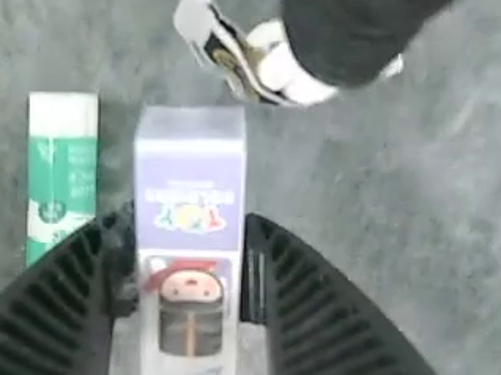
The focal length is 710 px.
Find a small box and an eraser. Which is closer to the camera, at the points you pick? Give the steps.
Small box: at (188, 148), depth ≈ 11.5 cm
Eraser: at (62, 131), depth ≈ 19.7 cm
Comparison: 11.5 < 19.7
Closer to the camera: small box
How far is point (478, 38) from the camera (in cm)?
22.7
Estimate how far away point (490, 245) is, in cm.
22.6
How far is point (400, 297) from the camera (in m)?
0.223
